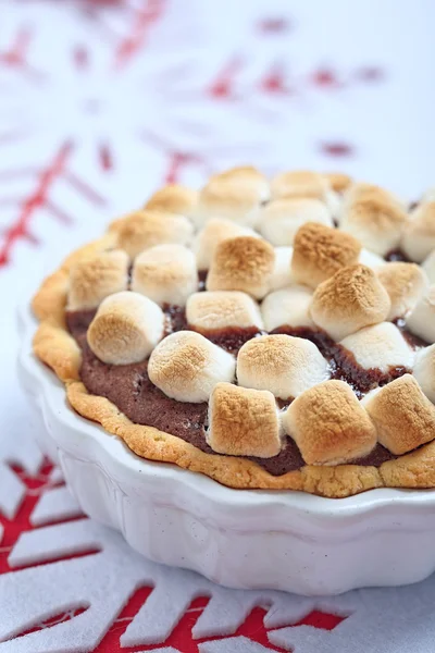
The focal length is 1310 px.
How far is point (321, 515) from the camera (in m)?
0.426
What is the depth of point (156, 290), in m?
0.503
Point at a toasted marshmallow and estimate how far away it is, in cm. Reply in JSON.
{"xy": [330, 424], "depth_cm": 43.5}
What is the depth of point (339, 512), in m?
0.425
